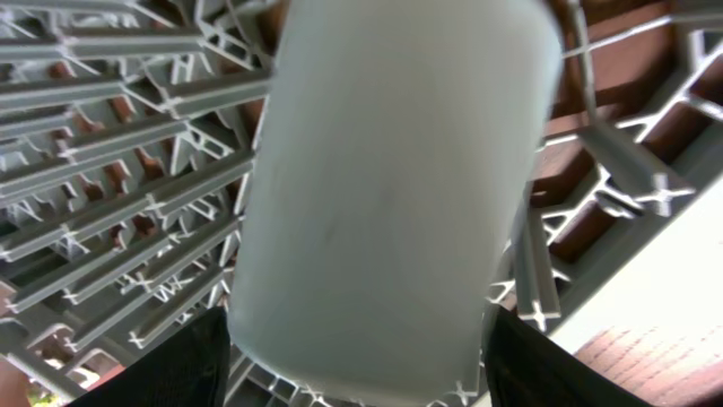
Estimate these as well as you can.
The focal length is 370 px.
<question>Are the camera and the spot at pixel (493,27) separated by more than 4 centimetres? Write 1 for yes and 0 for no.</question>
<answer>1</answer>
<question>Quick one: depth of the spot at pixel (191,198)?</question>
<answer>19.0 centimetres.</answer>
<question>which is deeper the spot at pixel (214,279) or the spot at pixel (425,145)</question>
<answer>The spot at pixel (214,279).</answer>
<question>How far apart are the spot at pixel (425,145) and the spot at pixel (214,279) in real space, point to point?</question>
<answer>24.0 centimetres.</answer>
